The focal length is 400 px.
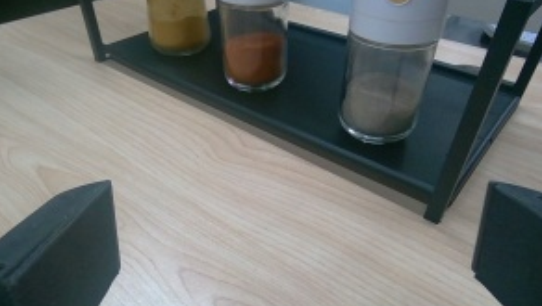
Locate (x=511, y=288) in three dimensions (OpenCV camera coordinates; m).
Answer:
(0.051, 0.029, 0.086)

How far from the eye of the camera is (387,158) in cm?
31.1

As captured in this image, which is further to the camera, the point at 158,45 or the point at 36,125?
the point at 158,45

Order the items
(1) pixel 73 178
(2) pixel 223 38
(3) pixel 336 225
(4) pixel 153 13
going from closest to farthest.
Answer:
(3) pixel 336 225 → (1) pixel 73 178 → (2) pixel 223 38 → (4) pixel 153 13

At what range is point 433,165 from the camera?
0.994 feet

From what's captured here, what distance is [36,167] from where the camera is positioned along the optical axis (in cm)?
33.6

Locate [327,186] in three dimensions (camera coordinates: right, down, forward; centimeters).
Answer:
(4.3, 2.6, 31.1)

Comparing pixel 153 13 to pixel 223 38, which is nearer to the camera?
pixel 223 38

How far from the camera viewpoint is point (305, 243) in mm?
262

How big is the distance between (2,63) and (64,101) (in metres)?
0.166

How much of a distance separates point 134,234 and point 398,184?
190 millimetres

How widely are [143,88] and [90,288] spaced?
1.325ft

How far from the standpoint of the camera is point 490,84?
0.199m

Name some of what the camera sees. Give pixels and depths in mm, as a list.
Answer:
- grey-powder jar (396, 51): 272 mm

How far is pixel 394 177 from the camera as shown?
297 millimetres

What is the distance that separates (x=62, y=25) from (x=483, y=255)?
718 millimetres

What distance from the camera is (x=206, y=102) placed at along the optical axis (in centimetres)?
40.6

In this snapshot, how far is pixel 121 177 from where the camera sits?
323 millimetres
